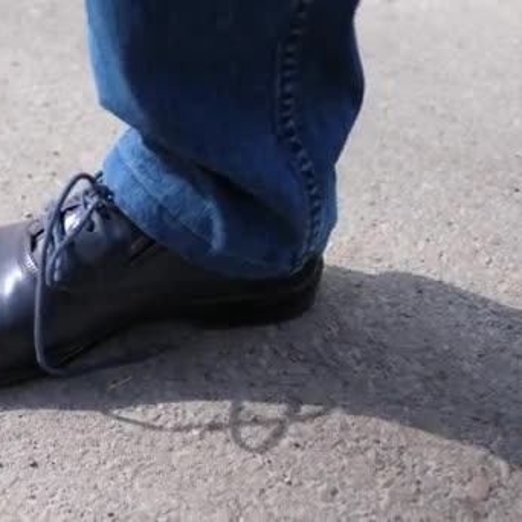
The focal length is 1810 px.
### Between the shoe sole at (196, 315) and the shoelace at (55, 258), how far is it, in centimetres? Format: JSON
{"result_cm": 10.3}

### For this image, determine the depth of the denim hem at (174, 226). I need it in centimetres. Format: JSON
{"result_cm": 101.1}

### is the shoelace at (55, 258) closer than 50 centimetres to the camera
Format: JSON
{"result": false}

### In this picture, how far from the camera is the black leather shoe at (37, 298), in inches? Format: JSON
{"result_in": 40.6}

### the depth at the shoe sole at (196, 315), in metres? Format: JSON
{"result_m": 1.075}

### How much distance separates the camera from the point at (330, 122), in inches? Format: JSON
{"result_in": 38.7}

